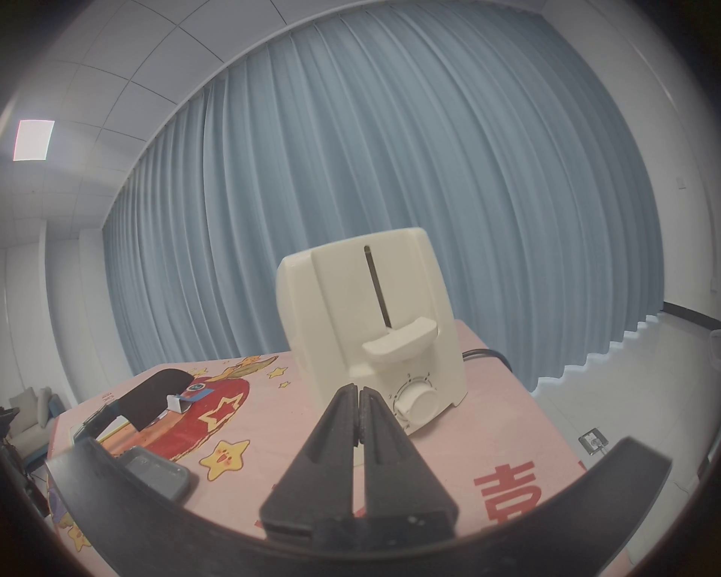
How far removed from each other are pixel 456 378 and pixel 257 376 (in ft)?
1.165

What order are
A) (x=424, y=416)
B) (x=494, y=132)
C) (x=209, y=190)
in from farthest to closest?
(x=209, y=190)
(x=494, y=132)
(x=424, y=416)

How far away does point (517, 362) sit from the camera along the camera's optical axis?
2.702ft

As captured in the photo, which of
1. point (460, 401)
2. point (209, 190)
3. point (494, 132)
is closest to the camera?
point (460, 401)

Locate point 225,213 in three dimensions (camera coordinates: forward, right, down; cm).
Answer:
(92.5, -76.5, -42.5)

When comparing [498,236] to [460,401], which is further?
[498,236]

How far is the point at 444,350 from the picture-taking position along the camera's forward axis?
144 mm

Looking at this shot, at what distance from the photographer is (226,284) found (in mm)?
948

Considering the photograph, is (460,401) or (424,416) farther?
(460,401)

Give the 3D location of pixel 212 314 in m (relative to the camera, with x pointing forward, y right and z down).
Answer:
(1.039, -0.933, 0.162)

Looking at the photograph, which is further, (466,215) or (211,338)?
(211,338)

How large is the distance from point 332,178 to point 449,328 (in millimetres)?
813

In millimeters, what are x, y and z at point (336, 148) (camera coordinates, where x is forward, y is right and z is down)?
(749, -108, -618)

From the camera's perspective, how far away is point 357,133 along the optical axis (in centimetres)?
72.4

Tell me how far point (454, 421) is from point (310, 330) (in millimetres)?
141

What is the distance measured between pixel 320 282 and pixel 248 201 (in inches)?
41.46

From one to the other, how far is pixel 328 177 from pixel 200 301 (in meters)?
1.090

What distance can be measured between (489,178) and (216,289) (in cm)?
156.7

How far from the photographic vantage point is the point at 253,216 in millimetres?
891

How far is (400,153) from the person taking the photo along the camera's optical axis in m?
0.740

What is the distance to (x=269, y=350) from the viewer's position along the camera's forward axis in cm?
98.1

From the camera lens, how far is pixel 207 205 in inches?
36.07

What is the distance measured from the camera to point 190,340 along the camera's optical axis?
3.708 feet
